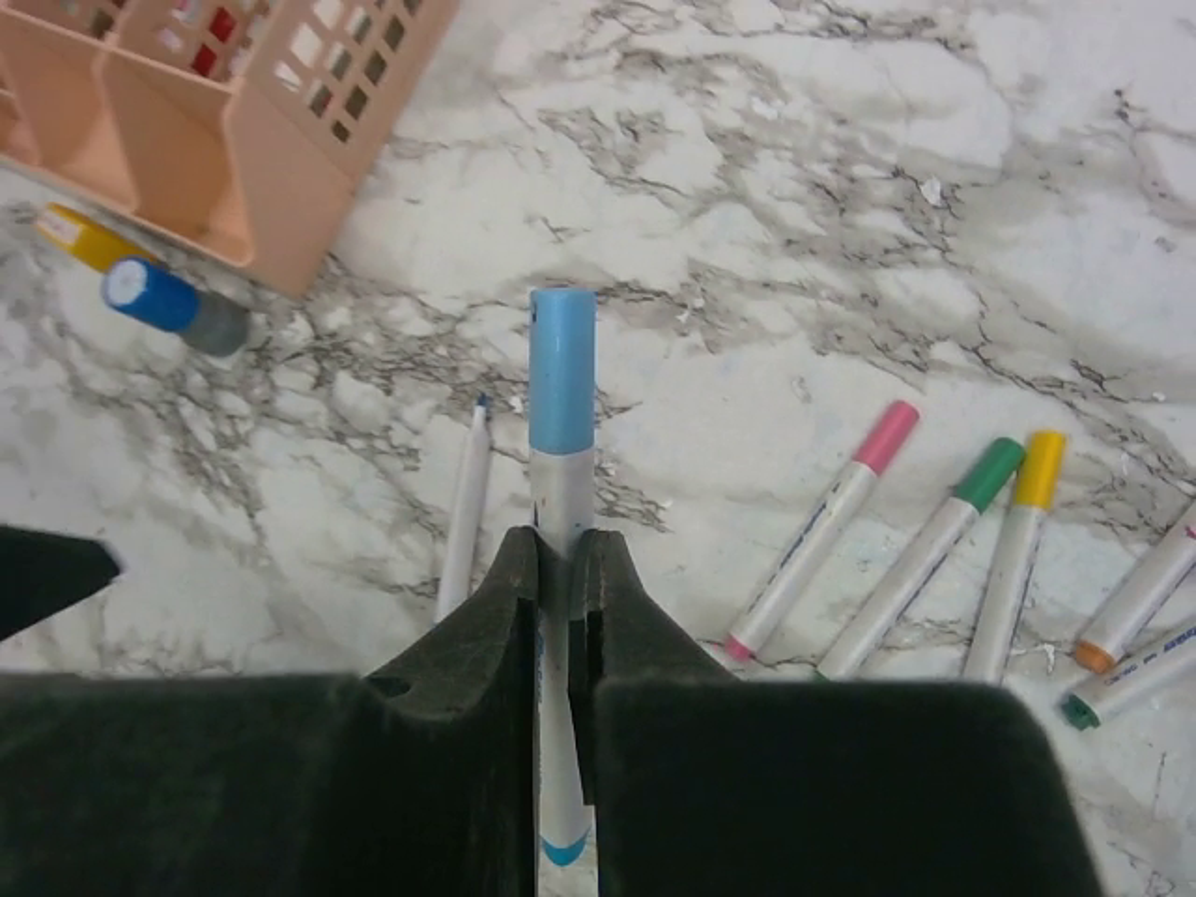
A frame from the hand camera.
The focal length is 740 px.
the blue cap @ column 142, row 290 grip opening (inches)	1.0
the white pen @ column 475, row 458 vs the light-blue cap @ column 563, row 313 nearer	light-blue cap
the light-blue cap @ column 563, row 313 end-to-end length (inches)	1.2
